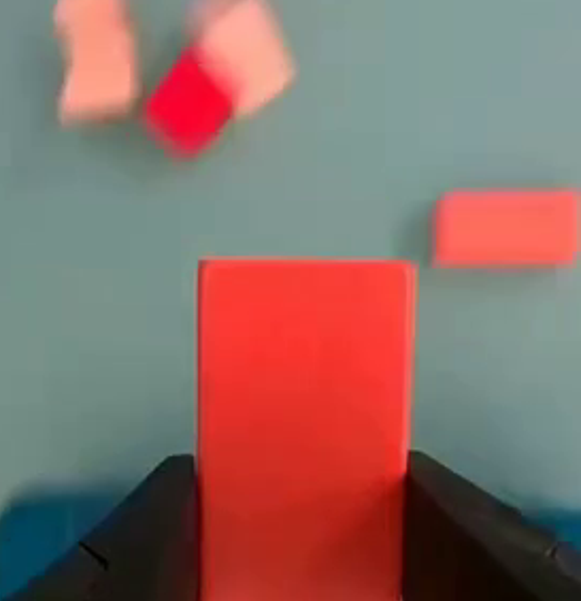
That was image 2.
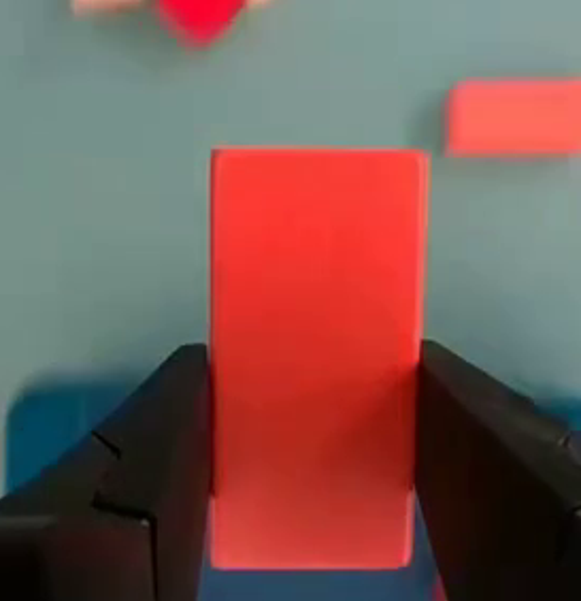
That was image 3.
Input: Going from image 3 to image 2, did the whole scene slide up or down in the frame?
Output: down
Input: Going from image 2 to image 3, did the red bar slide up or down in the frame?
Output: up
